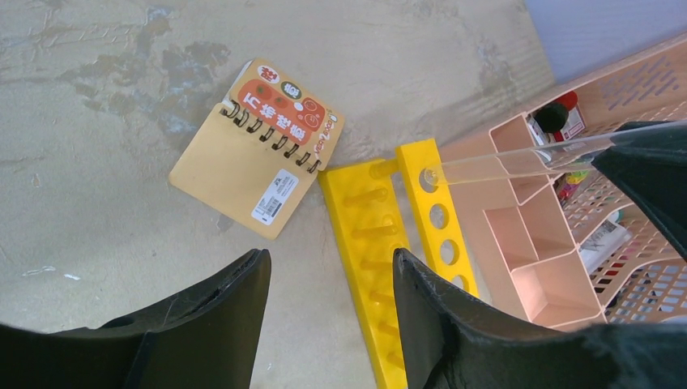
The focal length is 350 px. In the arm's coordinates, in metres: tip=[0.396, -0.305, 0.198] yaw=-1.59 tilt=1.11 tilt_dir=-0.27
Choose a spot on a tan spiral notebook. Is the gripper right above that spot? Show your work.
Tan spiral notebook: pixel (256, 156)
Going straight down, the gripper lands at: (245, 265)
Error right in the picture ≈ -0.003 m
Error up in the picture ≈ 0.092 m
Picture right, in the arm's axes = (cos(yaw), sin(yaw)) = (cos(-1.59), sin(-1.59)) = (-0.019, -1.000)
Picture up, in the arm's axes = (-sin(yaw), cos(yaw)) = (1.000, -0.019)
Move = error right × picture right + error up × picture up = -0.003 × (-0.019, -1.000) + 0.092 × (1.000, -0.019) = (0.092, 0.001) m
Target = tip + move = (0.396, -0.305) + (0.092, 0.001) = (0.488, -0.304) m
Distance to move = √(0.092² + 0.001²) = 0.092 m
Lined up (within 0.02 m)? 0.092 ≥ 0.02, so no
